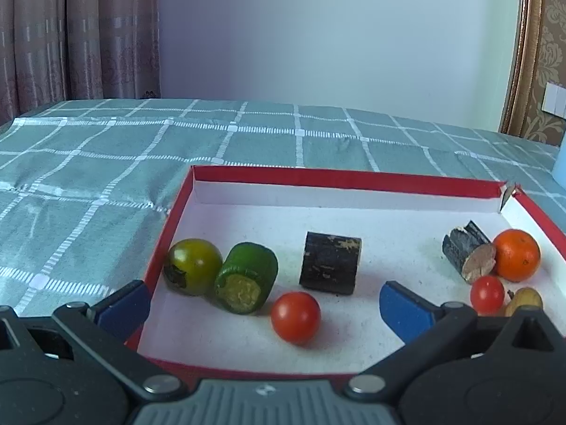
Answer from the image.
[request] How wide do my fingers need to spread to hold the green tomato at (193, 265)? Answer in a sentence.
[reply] Width-wise, the green tomato at (193, 265) comes in at 1.2 inches.
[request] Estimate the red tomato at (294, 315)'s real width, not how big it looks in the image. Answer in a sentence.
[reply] Side to side, the width of the red tomato at (294, 315) is about 1.0 inches.
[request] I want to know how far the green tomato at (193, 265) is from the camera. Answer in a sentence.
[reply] The depth of the green tomato at (193, 265) is 7.5 inches.
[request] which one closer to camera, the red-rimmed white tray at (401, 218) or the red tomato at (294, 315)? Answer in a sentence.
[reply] Between the red tomato at (294, 315) and the red-rimmed white tray at (401, 218), the nearer to the camera turns out to be the red tomato.
